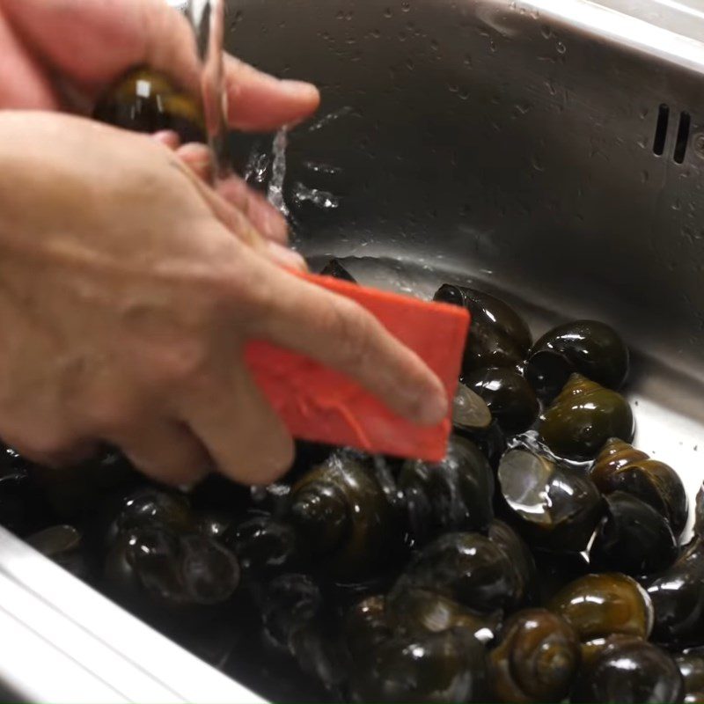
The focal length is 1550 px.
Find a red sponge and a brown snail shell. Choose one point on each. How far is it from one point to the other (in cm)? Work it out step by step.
Red sponge: at (348, 399), depth ≈ 53.1 cm
Brown snail shell: at (151, 106), depth ≈ 60.0 cm
Offset across the image ≈ 13.5 cm
Depth offset = 60.0 - 53.1 = 6.9 cm
Total distance = √(offset across the image² + depth offset²) = √(13.5² + 6.9²) = 15.2 cm
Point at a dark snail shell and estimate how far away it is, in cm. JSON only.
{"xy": [464, 572], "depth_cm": 58.2}
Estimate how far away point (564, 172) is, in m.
0.787
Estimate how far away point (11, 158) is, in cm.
49.4
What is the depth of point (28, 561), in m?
0.530
